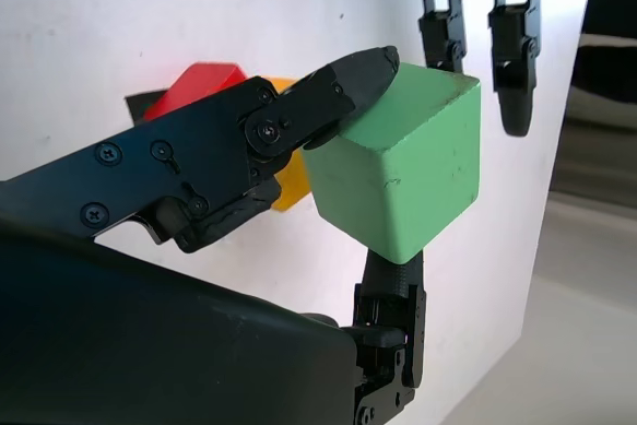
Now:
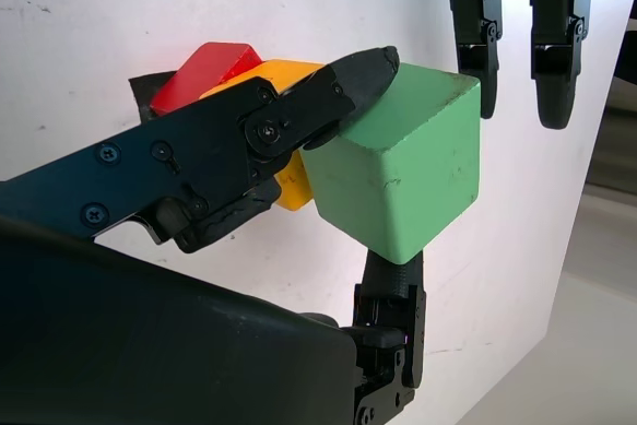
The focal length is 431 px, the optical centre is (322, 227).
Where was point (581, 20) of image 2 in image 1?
[534, 39]
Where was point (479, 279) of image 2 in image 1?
[455, 282]
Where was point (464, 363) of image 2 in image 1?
[445, 365]
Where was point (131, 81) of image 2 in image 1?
[127, 98]
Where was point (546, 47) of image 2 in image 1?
[505, 63]
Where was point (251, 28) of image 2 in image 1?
[236, 49]
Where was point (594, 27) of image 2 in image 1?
[546, 45]
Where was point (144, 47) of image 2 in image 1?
[139, 66]
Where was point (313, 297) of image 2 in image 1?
[299, 302]
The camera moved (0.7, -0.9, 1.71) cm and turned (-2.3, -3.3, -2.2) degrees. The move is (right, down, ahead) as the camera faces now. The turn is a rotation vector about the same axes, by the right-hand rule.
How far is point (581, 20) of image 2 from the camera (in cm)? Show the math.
In image 1: (534, 39)
Lens distortion: small
With the camera's turn undone = (534, 39) rotated by (2.3, 3.3, 2.2) degrees = (578, 21)
Disparity in x = 578 - 581 = -3 px, too small to triangulate
Estimated depth ~ 26.8 cm
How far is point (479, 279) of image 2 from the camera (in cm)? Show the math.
In image 1: (455, 282)
Lens distortion: small
With the camera's turn undone = (455, 282) rotated by (2.3, 3.3, 2.2) degrees = (480, 271)
Disparity in y = 271 - 279 = -8 px, too small to triangulate
Estimated depth ~ 53.9 cm
